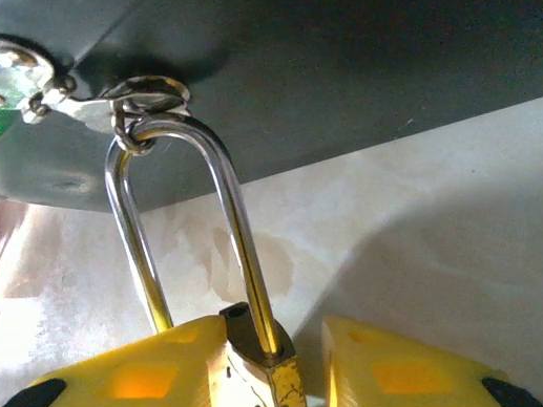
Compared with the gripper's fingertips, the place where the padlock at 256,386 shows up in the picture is lower.
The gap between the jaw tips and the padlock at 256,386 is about 1.2 cm.
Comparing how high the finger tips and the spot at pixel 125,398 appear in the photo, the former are higher.
